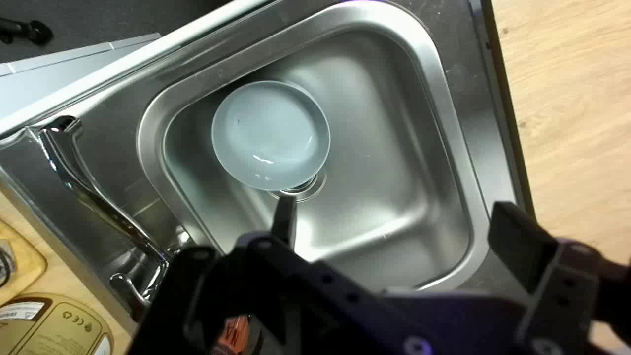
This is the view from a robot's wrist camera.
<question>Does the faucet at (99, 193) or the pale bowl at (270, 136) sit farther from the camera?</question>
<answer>The pale bowl is farther.</answer>
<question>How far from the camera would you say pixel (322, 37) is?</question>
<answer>The depth is 16 inches.</answer>
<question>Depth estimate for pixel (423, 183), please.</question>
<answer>Pixel (423, 183) sits about 25 inches away.</answer>
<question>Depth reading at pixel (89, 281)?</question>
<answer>That's 22 inches.</answer>
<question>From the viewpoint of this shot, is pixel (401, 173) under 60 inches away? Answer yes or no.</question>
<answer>yes</answer>
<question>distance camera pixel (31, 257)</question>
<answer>Maybe 20 inches.</answer>
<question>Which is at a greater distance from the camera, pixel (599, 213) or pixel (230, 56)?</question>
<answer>Pixel (599, 213) is further away.</answer>
